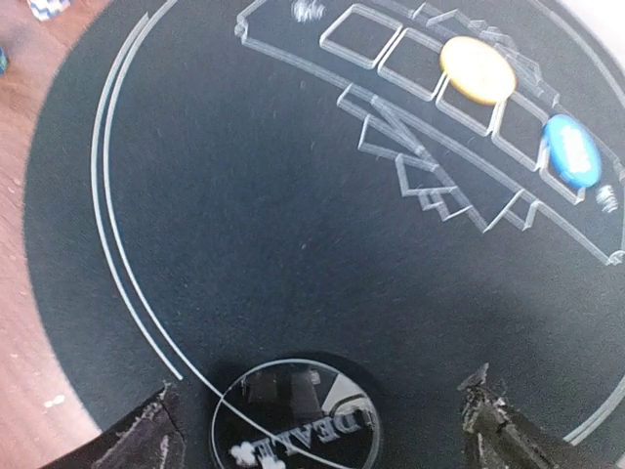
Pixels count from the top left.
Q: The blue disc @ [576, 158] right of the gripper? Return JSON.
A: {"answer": true}
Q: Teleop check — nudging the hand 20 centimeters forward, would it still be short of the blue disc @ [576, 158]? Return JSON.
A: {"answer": false}
